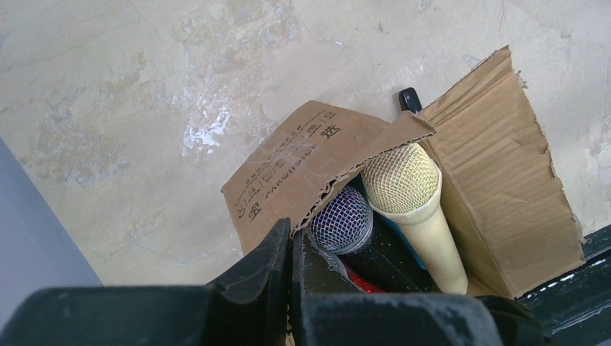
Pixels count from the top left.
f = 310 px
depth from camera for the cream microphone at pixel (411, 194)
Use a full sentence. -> The cream microphone at pixel (411, 194) appears at a camera distance of 18.9 cm.
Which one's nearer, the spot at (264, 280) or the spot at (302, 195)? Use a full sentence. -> Of the two, the spot at (264, 280) and the spot at (302, 195), the one nearest the camera is the spot at (264, 280).
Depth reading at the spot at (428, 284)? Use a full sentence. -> The spot at (428, 284) appears at a camera distance of 27.0 cm.
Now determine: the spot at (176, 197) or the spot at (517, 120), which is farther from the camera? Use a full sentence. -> Of the spot at (176, 197) and the spot at (517, 120), the one sitting further away is the spot at (176, 197).
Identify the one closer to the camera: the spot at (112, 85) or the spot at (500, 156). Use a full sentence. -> Measured from the camera, the closer of the spot at (112, 85) and the spot at (500, 156) is the spot at (500, 156).
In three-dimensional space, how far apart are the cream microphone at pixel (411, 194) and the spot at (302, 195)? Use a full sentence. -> From the cream microphone at pixel (411, 194) to the spot at (302, 195) it is 7.5 cm.
